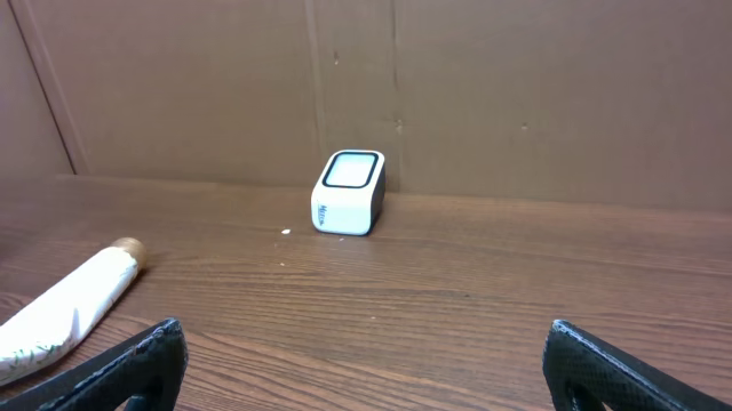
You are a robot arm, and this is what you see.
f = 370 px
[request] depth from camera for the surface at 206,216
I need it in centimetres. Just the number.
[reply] 63.3
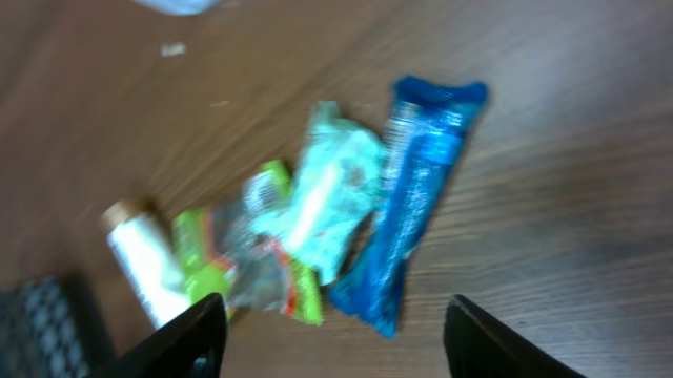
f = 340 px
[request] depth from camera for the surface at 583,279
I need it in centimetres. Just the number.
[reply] 20.4
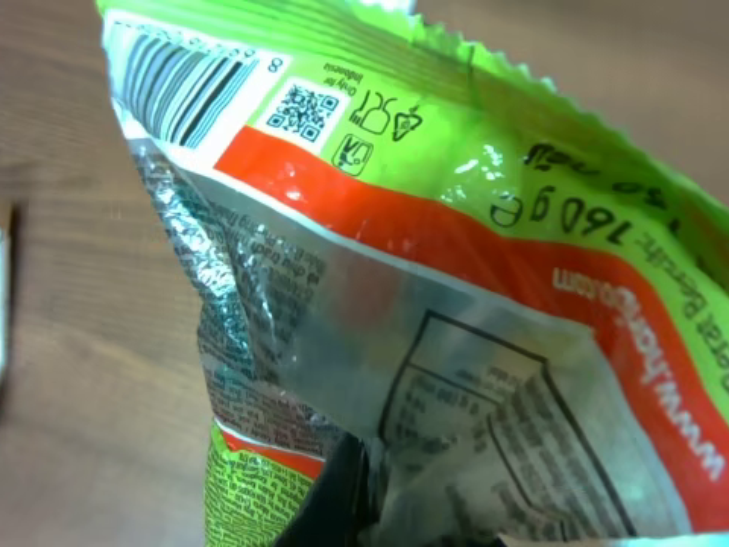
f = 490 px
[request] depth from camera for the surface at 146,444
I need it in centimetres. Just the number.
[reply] 38.8
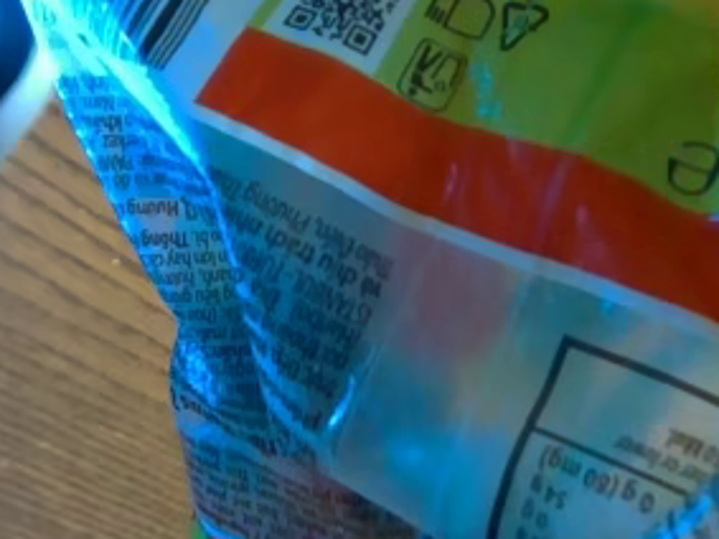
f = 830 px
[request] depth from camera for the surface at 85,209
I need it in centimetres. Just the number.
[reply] 25.4
